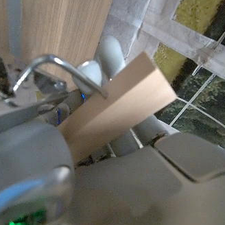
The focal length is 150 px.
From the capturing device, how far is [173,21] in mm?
343

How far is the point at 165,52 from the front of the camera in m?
0.37

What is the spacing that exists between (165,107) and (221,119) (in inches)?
4.36

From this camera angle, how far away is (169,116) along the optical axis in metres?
0.42

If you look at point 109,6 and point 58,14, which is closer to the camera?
point 58,14

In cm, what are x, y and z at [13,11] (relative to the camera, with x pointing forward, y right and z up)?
(17.6, -12.3, 11.5)

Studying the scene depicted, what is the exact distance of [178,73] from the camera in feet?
1.22

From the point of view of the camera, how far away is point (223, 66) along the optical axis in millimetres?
316

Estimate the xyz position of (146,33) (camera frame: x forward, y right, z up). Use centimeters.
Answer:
(37.9, 7.6, 16.8)

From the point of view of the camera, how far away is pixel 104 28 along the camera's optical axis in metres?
0.42

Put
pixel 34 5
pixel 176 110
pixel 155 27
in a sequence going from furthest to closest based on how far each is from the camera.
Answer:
pixel 176 110 → pixel 155 27 → pixel 34 5

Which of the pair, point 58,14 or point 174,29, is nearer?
point 58,14

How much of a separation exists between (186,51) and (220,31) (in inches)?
2.27

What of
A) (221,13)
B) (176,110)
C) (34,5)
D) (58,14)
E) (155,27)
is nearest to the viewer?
(34,5)

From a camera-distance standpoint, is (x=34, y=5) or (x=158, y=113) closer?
(x=34, y=5)

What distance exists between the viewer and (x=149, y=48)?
38.9 cm

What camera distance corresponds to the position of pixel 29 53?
231 mm

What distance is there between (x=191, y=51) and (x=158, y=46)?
6.8 centimetres

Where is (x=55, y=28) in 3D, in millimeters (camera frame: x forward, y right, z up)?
(256, -99, 133)

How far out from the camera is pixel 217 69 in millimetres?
323

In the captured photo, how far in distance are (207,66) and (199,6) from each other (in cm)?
9.8

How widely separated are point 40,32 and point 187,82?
0.31 meters

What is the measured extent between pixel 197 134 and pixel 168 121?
0.225 ft
